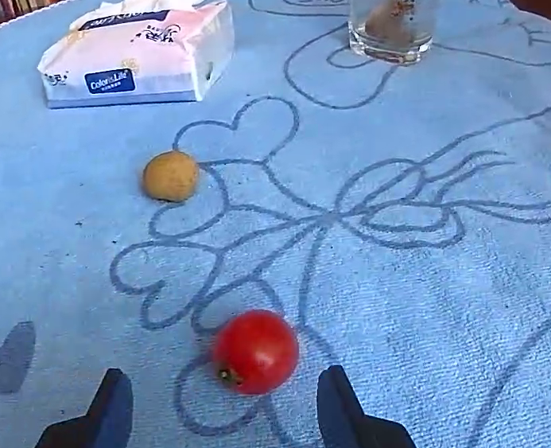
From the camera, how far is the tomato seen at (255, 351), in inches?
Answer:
around 6.0 inches
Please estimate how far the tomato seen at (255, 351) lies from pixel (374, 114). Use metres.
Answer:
around 0.180 metres
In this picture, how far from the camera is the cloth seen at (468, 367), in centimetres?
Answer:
around 16.3 centimetres
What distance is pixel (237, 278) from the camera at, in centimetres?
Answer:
around 20.5 centimetres
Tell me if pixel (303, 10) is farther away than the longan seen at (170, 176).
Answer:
yes
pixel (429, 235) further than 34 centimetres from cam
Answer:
no
